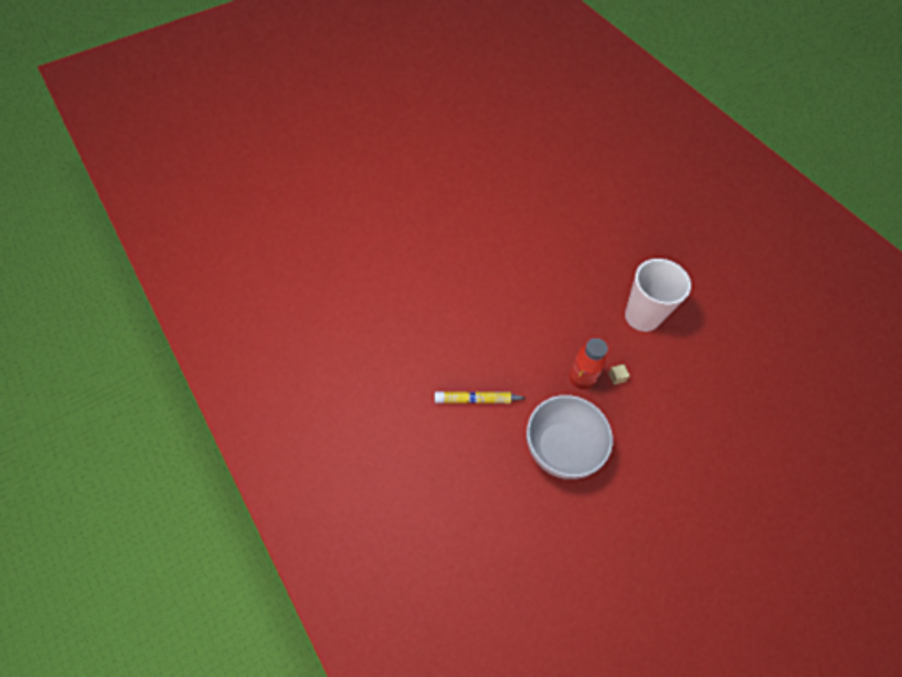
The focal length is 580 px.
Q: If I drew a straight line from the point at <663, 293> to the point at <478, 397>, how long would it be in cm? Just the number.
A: 35.7
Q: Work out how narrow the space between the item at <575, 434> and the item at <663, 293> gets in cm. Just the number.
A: 18.2
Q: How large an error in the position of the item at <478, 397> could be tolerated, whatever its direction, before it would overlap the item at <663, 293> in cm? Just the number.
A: 22.9
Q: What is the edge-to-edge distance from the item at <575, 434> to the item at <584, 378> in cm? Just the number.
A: 4.1
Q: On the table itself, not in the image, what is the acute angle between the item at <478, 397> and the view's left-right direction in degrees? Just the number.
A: 0
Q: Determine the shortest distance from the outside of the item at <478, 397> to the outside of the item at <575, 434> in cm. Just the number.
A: 3.9
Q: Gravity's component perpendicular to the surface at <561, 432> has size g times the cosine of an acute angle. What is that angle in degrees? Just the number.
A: 2
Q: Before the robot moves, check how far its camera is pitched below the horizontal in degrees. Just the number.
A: 61
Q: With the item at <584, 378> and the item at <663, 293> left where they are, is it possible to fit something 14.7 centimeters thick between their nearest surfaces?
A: No
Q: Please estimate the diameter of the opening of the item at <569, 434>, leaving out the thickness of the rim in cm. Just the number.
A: 11.5
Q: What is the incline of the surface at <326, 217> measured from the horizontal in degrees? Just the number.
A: 0
